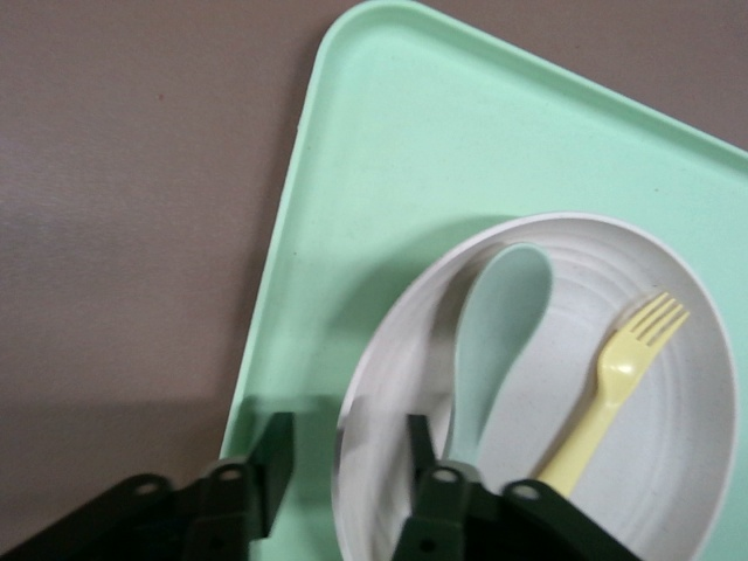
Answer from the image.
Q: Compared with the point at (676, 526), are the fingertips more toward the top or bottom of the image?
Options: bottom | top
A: top
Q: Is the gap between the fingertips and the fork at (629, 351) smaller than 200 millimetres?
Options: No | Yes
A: Yes
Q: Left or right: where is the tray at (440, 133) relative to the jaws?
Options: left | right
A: right
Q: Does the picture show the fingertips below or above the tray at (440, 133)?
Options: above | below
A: below
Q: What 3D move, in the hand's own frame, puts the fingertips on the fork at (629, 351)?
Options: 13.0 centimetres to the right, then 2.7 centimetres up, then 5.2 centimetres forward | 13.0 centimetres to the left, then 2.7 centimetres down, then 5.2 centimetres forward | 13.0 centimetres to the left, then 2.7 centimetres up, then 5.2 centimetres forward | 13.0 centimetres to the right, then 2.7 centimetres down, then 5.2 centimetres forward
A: 13.0 centimetres to the right, then 2.7 centimetres up, then 5.2 centimetres forward
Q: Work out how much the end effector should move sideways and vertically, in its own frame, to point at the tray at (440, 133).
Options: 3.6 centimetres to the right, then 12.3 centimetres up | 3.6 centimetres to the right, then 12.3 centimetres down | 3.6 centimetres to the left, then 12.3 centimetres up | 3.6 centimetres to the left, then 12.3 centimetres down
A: 3.6 centimetres to the right, then 12.3 centimetres up
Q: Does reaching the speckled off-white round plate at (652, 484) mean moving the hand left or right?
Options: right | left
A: right
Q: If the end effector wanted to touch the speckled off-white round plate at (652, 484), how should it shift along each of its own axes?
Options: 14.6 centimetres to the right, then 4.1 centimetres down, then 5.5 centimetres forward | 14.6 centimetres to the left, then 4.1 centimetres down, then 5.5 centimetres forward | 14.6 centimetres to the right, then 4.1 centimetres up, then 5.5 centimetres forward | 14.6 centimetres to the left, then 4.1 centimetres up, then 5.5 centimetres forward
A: 14.6 centimetres to the right, then 4.1 centimetres down, then 5.5 centimetres forward
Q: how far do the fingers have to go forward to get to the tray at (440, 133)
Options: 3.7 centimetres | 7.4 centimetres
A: 3.7 centimetres
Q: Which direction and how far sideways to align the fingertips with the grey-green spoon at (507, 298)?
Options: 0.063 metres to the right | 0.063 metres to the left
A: 0.063 metres to the right
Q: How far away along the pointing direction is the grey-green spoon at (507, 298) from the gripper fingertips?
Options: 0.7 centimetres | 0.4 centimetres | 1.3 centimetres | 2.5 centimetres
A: 2.5 centimetres
